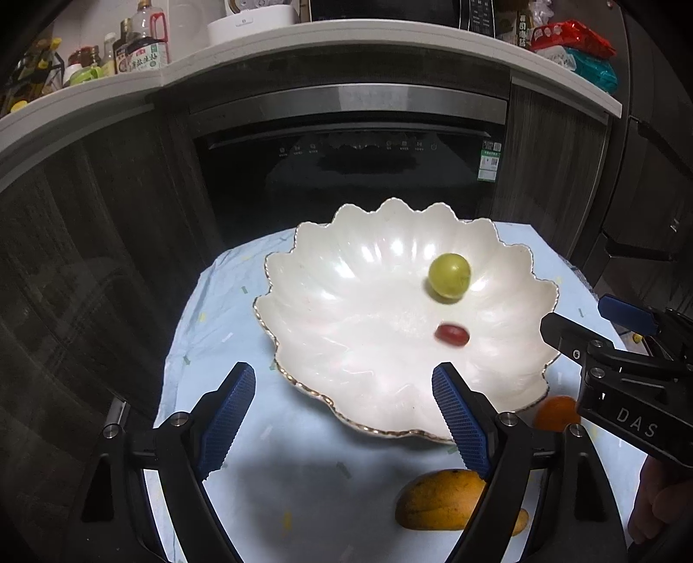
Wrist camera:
Need depth of the surface at <474, 221> from the camera. Answer in m. Format: JSON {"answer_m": 0.290}
Need depth of the surface at <138, 260> from the camera. Answer in m. Format: JSON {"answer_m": 0.327}
Need depth of the surface at <159, 228> from the camera. Answer in m. Format: JSON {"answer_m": 0.376}
Need depth of the surface at <508, 245> from the camera. Answer in m. Format: JSON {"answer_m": 0.262}
Need depth of the surface at <129, 227> from the camera. Answer in m. Format: JSON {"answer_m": 0.299}
Need depth of the surface at <377, 124> from the camera. Answer in m. Format: JSON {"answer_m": 0.384}
What's the depth of the surface at <166, 297> in this frame? Answer in m. Format: JSON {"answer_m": 0.403}
Judging from the image, how far is the surface at <159, 228> from the surface at <129, 227>? Answer in m. Format: JSON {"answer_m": 0.079}
